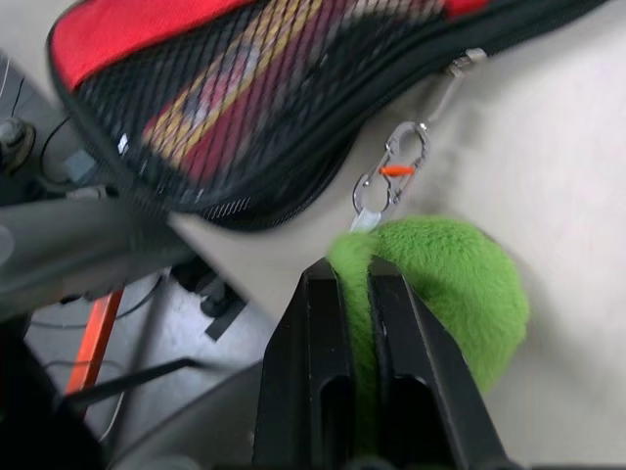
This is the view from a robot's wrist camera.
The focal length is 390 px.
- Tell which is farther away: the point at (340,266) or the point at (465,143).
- the point at (465,143)
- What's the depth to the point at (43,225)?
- 0.311 metres
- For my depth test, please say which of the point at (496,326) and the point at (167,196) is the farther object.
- the point at (167,196)
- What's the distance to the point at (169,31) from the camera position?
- 0.123 metres
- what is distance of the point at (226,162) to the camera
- 0.111 metres
